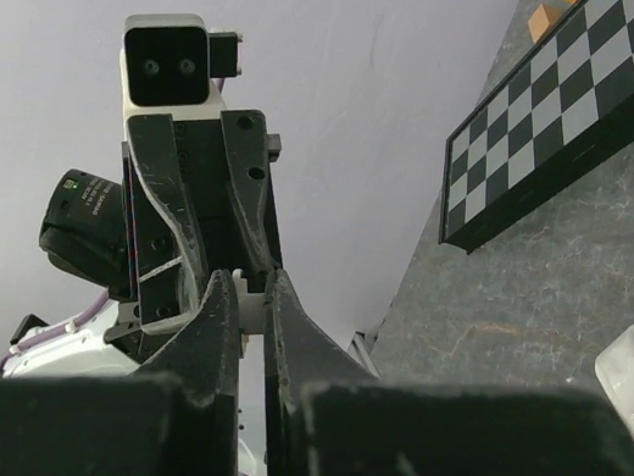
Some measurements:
Which one's further back, point (83,223) or point (238,145)? -> point (83,223)
Which one's further back, point (311,154) or point (557,324)? -> point (311,154)
Which one's further back, point (526,377) or point (478,78)? -> point (478,78)
What's the distance from my viewpoint to point (477,325) (centimeters)? No need to be exact. Write numbers in words. -> fifty-five centimetres
